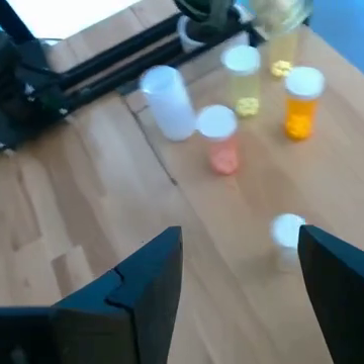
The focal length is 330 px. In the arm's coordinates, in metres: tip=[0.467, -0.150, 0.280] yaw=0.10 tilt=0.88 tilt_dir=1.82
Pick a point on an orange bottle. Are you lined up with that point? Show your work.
Orange bottle: pixel (303, 103)
Where the gripper would land, going straight down: (263, 304)
Offset right in the image: about 0.039 m
Offset up in the image: about 0.126 m
Image right, in the arm's axes = (cos(yaw), sin(yaw)) = (cos(0.10), sin(0.10)) = (0.995, 0.100)
Image up, in the arm's axes = (-sin(yaw), cos(yaw)) = (-0.100, 0.995)
Move = offset right * image right + offset up * image up = 0.039 * (0.995, 0.100) + 0.126 * (-0.100, 0.995) = (0.026, 0.129) m
Target = tip + move = (0.467, -0.150) + (0.026, 0.129) = (0.493, -0.021) m
Distance to move = sqrt(0.026^2 + 0.129^2) = 0.132 m
Lined up (within 0.02 m)? 0.132 >= 0.02, so no
